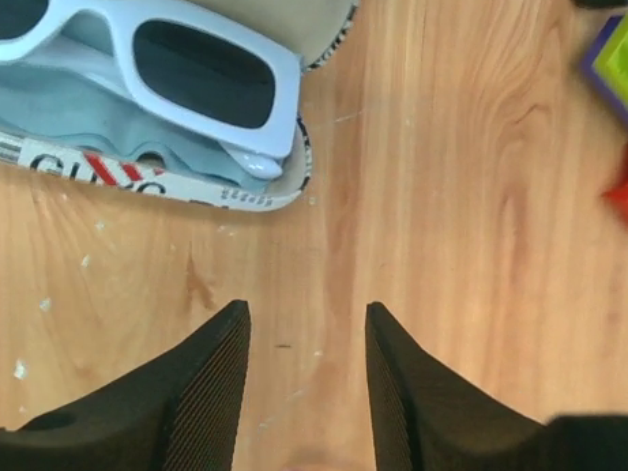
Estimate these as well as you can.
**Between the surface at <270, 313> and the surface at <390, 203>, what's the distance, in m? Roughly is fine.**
0.07 meters

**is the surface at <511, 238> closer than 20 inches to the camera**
yes

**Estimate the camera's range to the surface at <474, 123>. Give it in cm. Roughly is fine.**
27 centimeters

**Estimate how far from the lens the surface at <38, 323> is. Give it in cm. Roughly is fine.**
22 centimeters

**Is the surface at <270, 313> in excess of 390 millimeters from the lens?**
no

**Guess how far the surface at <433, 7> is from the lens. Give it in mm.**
256 millimeters

